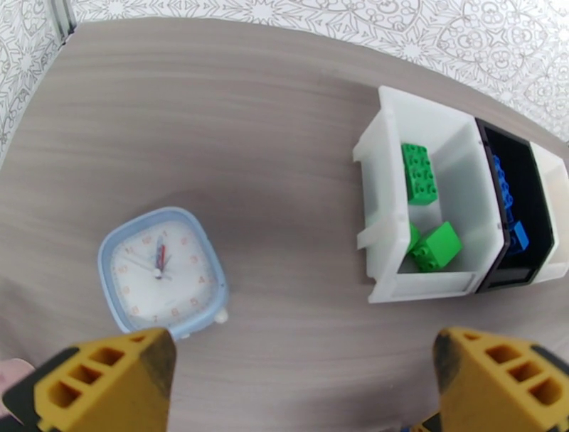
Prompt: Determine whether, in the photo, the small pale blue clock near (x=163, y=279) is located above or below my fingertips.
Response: The small pale blue clock near (x=163, y=279) appears above the fingertips in the photo.

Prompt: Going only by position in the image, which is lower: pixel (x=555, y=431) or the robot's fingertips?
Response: Pixel (x=555, y=431) is lower in the image.

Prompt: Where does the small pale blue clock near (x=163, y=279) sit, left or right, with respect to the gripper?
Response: My answer: left.

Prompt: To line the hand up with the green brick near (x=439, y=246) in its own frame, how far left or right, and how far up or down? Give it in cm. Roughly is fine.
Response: Shift 13cm right and 7cm down.

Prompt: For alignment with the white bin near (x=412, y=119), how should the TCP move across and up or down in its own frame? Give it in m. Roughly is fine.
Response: Shift 0.11m right and 0.04m up.

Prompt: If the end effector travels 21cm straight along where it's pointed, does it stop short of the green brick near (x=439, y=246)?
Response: No.

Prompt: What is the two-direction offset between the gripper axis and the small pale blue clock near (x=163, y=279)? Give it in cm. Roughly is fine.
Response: Shift 10cm left and 5cm down.

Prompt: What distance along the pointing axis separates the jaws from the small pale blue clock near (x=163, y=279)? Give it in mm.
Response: 88mm.

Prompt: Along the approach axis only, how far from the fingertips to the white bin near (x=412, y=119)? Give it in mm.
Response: Around 223mm forward.

